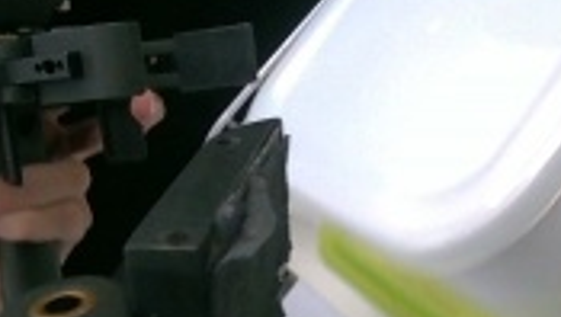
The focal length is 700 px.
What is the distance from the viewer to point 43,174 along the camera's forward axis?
0.319 meters

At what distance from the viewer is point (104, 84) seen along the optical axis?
0.780ft

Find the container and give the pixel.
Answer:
[508, 84]

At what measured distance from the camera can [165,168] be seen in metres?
1.207

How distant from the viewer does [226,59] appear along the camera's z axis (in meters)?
0.289

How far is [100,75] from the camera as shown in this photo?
0.777ft

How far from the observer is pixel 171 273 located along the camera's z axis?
73mm

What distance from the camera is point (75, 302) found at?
0.245 ft
